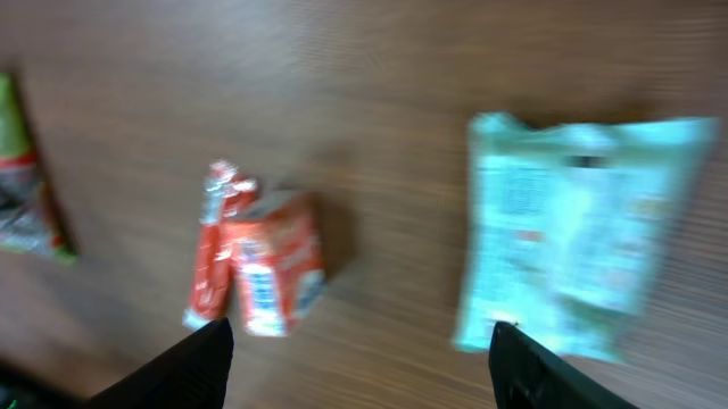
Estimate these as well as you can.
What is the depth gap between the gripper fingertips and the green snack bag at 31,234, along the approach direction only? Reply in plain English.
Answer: Moving straight along its axis, the tool tip reaches the level of the green snack bag at 31,234 after 200 mm.
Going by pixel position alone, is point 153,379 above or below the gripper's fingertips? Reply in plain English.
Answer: Point 153,379 appears below the gripper's fingertips in the photo.
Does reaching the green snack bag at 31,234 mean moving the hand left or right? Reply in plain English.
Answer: In this image, the green snack bag at 31,234 sits on the gripper's left.
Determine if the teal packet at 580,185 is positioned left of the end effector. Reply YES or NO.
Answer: NO
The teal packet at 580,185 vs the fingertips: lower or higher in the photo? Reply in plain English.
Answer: In the photo, the teal packet at 580,185 appears higher than the fingertips.
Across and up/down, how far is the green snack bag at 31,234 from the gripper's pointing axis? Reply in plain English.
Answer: The sideways and vertical offset from the gripper's axis to the green snack bag at 31,234 is 284 mm to the left and 83 mm down.
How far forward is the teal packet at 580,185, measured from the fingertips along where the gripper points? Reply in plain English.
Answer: Moving straight along its axis, the tool tip reaches the level of the teal packet at 580,185 after 67 mm.
